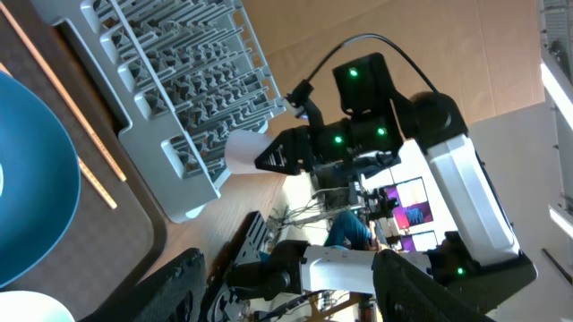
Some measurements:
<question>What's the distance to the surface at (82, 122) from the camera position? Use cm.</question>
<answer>Close to 36.3 cm.</answer>
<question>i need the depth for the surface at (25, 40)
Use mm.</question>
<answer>Roughly 328 mm.</answer>
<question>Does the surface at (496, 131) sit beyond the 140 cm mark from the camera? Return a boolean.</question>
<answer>True</answer>
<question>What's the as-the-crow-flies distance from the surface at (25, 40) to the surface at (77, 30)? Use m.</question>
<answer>Approximately 0.054 m.</answer>
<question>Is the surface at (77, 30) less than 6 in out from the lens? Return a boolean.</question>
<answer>False</answer>
